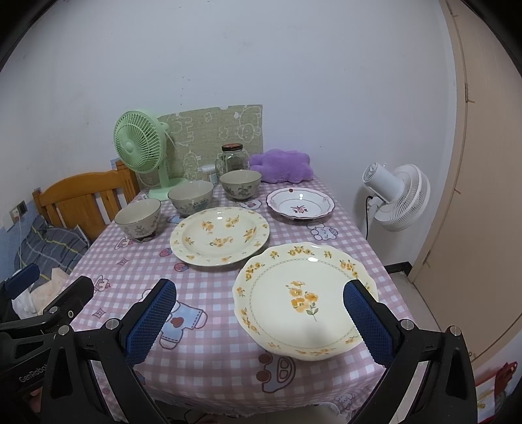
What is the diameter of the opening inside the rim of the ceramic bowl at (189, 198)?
Around 11.6 cm.
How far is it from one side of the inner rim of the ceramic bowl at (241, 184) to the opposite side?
Around 11.3 cm.
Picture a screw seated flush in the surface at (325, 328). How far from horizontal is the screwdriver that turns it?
Around 83°.
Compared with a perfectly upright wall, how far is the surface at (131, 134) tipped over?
Around 2°.
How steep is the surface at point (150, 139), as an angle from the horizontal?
Around 86°.
